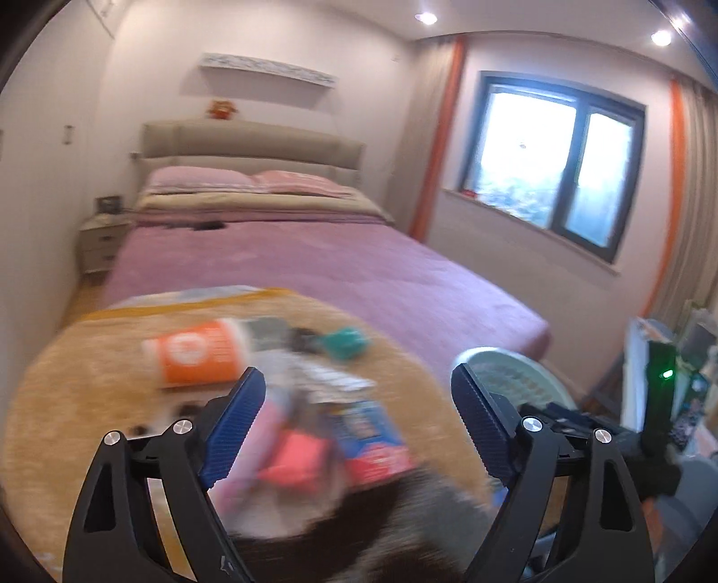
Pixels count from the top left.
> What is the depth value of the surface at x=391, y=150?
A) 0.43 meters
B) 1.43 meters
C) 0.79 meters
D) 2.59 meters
D
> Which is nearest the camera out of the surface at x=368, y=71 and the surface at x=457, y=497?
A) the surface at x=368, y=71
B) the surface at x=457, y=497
B
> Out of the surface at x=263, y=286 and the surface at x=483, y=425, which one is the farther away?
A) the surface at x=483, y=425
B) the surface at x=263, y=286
B
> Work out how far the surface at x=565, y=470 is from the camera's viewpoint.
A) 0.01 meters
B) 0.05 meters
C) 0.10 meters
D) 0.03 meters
B
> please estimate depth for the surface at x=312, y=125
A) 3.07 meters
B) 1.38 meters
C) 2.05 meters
C
